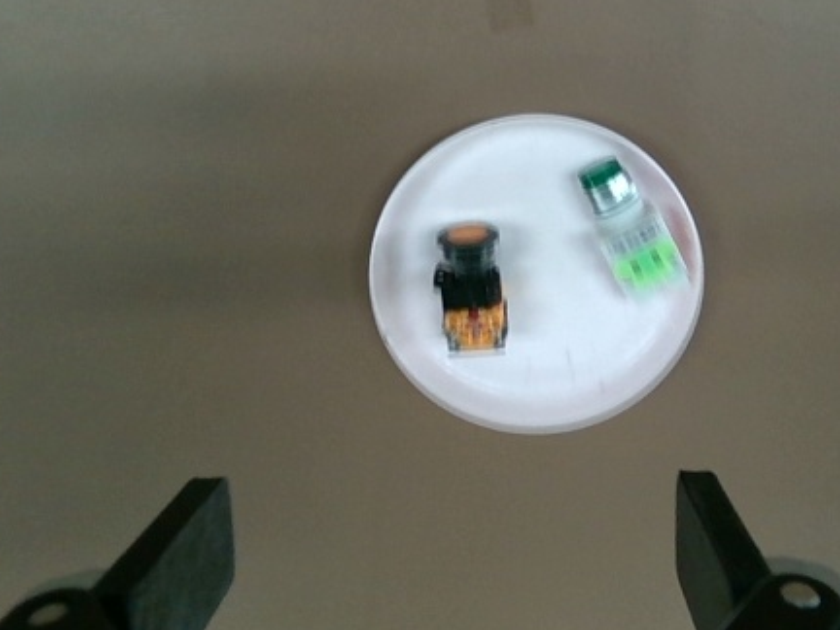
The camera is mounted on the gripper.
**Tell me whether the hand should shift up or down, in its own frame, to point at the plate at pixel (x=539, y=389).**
down

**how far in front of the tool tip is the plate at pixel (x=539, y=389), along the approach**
27.6 centimeters

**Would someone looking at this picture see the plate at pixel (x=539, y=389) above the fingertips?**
yes

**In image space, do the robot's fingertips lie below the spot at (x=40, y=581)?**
no

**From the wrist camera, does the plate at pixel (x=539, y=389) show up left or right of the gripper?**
right

